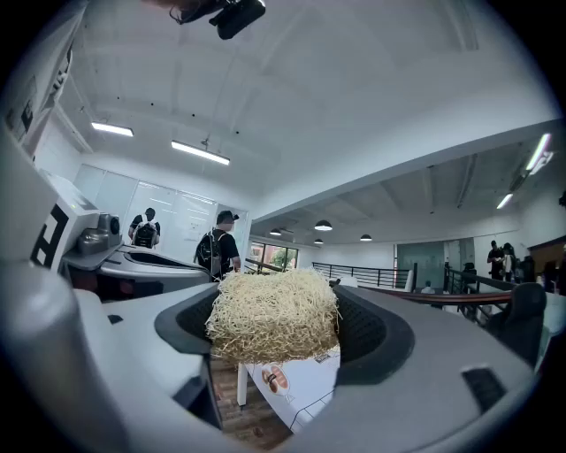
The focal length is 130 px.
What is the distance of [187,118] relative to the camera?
2.056 m

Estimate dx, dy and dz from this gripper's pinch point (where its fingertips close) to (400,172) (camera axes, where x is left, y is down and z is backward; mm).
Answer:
(-1218, -567, -935)

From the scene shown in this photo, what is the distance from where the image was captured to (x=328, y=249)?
6.866 meters

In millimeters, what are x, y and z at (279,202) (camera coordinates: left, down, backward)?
(20, -430, -2772)

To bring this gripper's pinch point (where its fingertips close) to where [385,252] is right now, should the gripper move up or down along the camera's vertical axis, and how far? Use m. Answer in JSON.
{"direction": "down", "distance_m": 1.209}

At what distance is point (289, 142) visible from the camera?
2763mm

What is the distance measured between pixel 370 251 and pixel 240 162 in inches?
243.32

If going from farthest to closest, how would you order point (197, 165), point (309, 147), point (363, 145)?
1. point (197, 165)
2. point (309, 147)
3. point (363, 145)

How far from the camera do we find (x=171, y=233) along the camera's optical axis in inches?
104.57

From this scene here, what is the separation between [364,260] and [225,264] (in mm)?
6119

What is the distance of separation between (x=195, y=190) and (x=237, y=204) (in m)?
1.151

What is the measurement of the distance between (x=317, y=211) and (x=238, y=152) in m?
3.722

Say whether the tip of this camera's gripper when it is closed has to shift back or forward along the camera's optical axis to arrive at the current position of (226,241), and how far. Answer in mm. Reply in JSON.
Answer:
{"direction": "forward", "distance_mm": 1364}

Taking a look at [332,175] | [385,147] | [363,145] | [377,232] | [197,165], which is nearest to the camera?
[385,147]

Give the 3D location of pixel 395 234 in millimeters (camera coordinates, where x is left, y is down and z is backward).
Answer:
(-4638, 458, -4415)

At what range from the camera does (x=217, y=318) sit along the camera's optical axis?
0.060m

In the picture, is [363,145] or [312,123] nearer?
[363,145]

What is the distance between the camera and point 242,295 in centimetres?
7.0

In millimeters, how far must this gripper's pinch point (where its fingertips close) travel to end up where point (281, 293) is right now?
38

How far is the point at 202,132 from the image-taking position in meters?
2.374

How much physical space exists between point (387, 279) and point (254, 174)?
21.204 feet

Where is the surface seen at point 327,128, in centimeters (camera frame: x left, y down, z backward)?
(-77.6, -155.9, -188.5)

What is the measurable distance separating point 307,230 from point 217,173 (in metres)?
4.792

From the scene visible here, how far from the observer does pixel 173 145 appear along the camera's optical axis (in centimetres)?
180.2

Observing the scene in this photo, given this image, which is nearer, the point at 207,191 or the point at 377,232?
the point at 207,191

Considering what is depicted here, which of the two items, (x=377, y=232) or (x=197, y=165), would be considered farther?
(x=377, y=232)

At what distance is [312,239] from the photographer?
6.804m
